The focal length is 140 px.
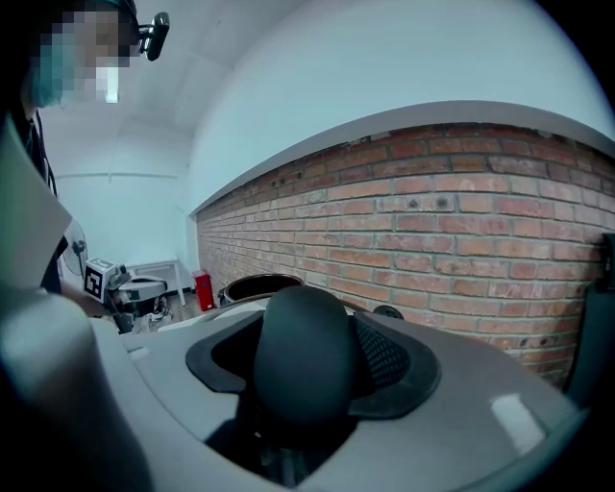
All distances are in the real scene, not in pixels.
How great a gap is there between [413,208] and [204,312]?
248.2 centimetres

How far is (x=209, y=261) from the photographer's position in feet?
5.707

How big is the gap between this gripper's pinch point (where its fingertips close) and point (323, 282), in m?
0.504

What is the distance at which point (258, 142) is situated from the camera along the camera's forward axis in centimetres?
58.6

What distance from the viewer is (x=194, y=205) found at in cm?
156.7

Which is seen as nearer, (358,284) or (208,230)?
(358,284)

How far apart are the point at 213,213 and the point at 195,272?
1.130 metres

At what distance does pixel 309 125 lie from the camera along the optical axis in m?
0.405

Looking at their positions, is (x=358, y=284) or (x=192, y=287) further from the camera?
(x=192, y=287)

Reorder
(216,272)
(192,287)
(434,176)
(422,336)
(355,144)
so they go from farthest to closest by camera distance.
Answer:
(192,287) → (216,272) → (355,144) → (434,176) → (422,336)

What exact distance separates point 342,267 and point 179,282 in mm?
2494

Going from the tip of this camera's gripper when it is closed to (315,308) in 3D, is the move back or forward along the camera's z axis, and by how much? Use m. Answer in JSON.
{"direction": "back", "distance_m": 0.023}

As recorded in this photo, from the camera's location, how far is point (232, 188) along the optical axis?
0.944 meters

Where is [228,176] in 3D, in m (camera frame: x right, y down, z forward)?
(-0.522, -0.434, 0.815)

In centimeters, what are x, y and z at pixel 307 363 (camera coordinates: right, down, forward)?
(-0.1, 6.0, 6.0)

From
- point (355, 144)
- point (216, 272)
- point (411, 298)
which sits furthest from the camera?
point (216, 272)

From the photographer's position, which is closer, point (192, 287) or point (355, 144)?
point (355, 144)

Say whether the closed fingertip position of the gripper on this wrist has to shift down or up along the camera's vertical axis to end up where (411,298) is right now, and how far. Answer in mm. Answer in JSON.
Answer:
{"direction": "down", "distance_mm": 120}

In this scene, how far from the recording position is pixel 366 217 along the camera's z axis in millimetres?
462

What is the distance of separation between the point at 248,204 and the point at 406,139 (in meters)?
0.930

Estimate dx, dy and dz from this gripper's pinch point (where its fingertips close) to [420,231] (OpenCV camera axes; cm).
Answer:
(33.3, -8.9, 25.6)

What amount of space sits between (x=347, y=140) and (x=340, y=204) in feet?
0.742

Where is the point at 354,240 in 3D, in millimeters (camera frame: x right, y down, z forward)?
(159, -10, 497)

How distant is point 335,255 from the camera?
54.7cm

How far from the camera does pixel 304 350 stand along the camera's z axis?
0.065 metres

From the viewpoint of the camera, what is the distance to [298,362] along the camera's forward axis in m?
0.060

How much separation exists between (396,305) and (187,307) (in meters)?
2.611
